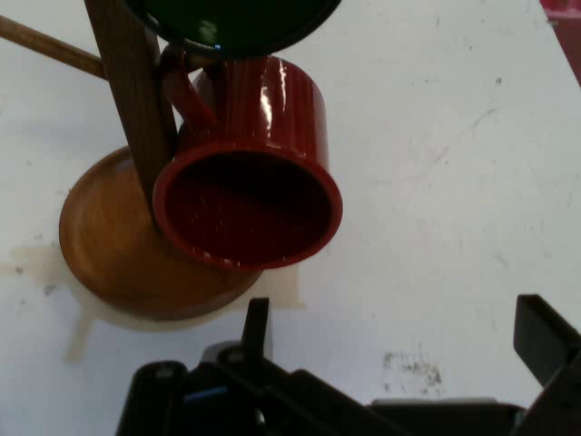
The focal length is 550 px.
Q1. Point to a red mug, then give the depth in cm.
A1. (246, 187), 36.0 centimeters

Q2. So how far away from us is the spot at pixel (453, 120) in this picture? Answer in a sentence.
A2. In this image, the depth of the spot at pixel (453, 120) is roughly 45.9 centimeters.

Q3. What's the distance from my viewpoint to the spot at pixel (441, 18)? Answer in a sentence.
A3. The distance between the lens and the spot at pixel (441, 18) is 54.6 centimeters.

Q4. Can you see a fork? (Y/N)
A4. N

